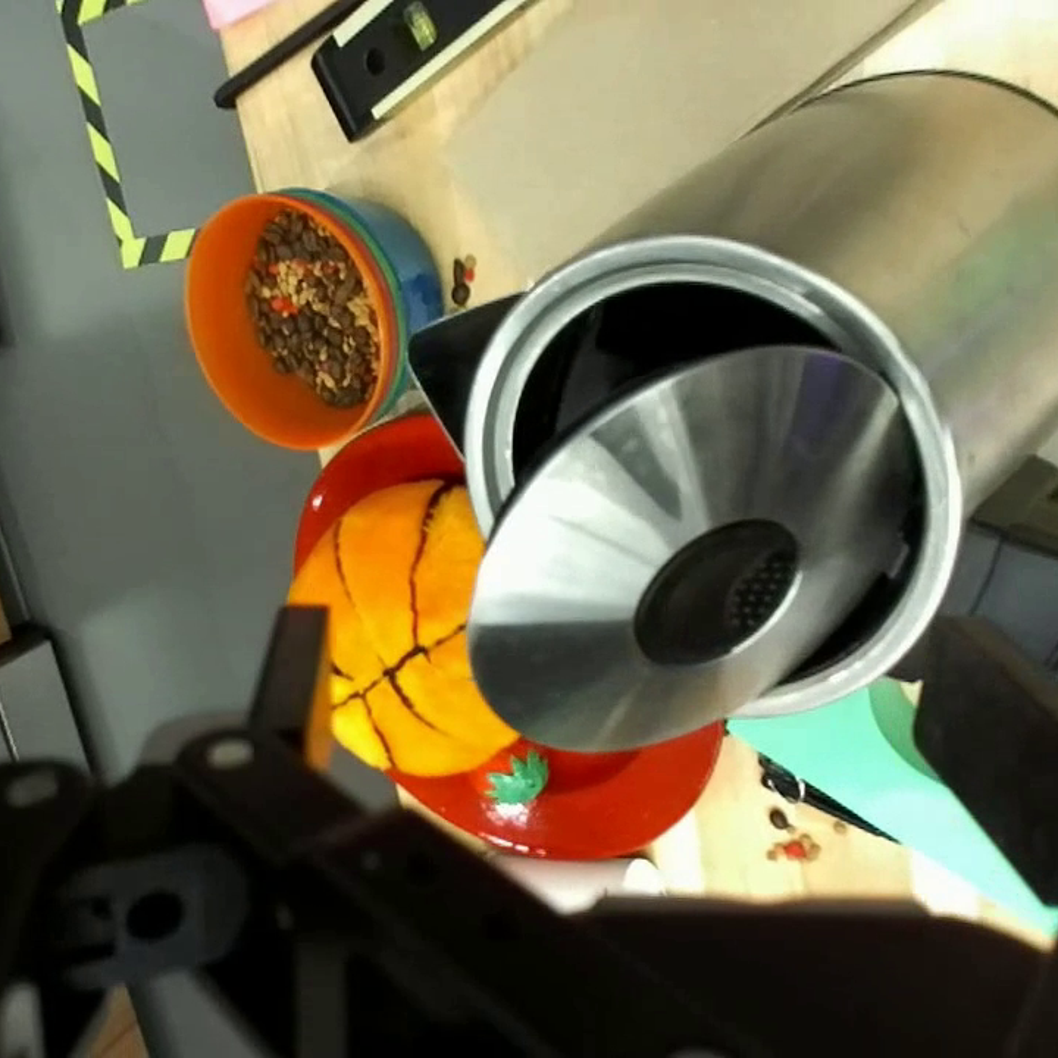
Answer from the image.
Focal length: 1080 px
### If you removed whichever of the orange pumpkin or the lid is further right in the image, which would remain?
the orange pumpkin

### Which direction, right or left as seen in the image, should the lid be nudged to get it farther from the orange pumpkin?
right

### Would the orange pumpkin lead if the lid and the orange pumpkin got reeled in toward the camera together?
no

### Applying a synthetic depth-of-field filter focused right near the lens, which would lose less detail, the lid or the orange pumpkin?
the lid

